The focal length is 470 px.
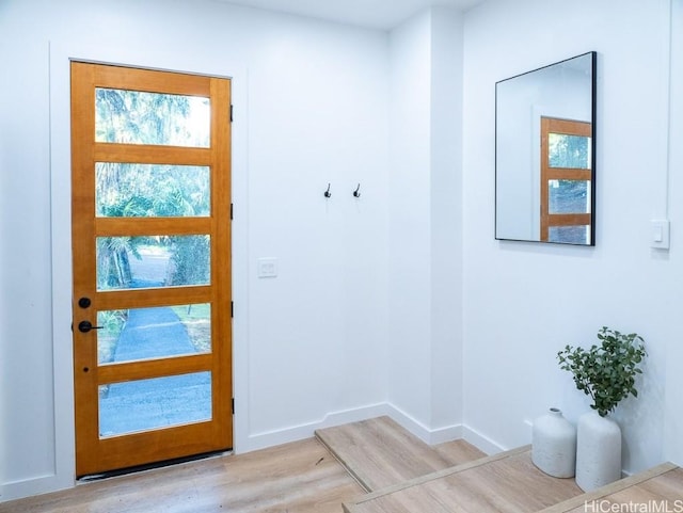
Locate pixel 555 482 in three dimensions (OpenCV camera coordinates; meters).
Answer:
(1.02, 1.08, 2.24)

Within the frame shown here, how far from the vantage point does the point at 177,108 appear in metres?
2.82

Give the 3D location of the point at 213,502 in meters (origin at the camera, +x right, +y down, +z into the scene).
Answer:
(-0.68, 1.31, 2.48)

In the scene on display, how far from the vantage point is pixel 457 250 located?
311 cm

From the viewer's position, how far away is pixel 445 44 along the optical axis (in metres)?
2.99

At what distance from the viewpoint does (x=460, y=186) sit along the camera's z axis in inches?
122

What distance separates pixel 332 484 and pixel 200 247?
63.0 inches

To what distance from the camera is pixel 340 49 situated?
10.7ft

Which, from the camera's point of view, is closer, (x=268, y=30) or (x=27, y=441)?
(x=27, y=441)

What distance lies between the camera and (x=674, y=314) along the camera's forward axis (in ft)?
6.25

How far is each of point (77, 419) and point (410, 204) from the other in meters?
2.41

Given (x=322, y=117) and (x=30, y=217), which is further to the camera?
(x=322, y=117)

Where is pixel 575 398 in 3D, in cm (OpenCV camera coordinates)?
(119, 72, 238)

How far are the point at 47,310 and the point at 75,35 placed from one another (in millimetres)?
1512

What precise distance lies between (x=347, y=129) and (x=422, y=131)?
0.55 metres

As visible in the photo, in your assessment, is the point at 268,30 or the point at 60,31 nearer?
the point at 60,31

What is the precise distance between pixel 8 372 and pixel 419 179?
2618 mm

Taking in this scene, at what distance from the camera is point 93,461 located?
8.81ft

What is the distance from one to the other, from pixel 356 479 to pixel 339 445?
0.38m

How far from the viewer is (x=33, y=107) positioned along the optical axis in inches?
97.9

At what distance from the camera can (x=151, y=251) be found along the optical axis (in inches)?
110
